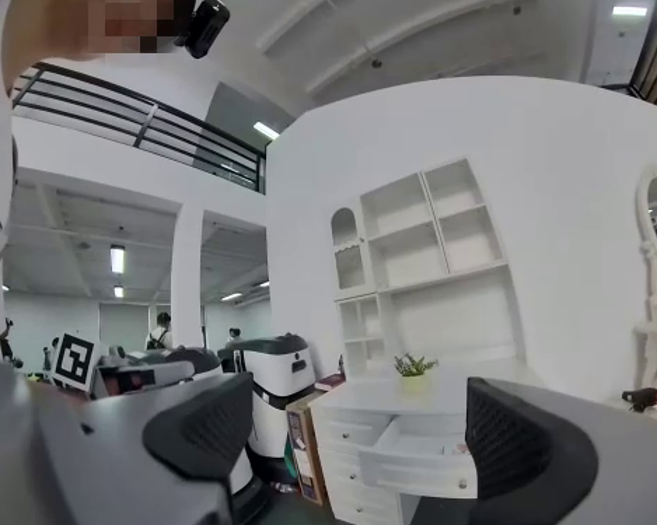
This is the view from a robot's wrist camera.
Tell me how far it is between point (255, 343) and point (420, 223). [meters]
1.348 m
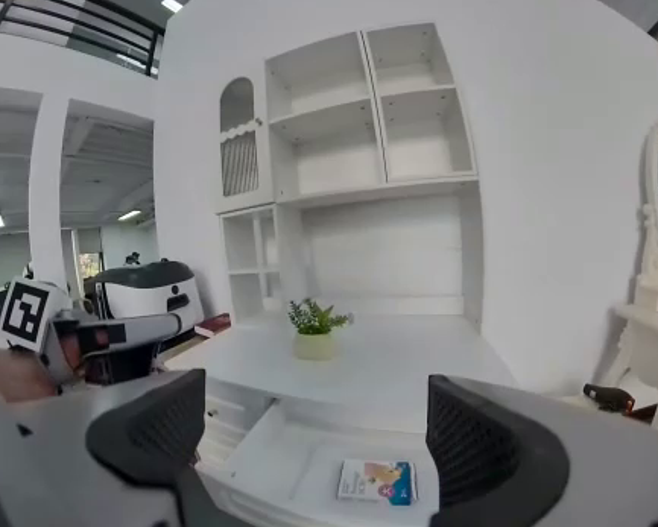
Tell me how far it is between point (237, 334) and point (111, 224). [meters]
6.919 m
